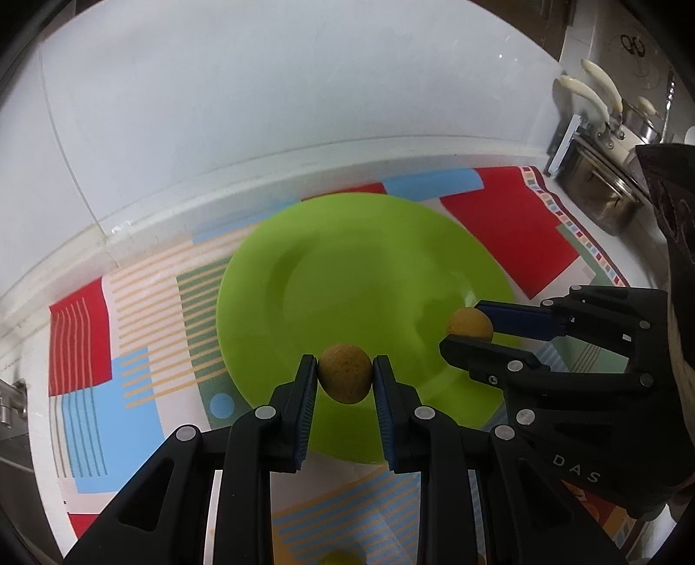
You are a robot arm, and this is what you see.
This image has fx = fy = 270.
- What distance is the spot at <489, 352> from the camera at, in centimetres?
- 10.7 centimetres
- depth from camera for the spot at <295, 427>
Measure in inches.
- 2.8 inches
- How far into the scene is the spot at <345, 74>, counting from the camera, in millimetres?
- 165 millimetres
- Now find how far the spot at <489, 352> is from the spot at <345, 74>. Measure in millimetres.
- 226 millimetres
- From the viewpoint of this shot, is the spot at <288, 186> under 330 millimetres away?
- Yes
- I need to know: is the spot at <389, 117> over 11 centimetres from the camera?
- Yes
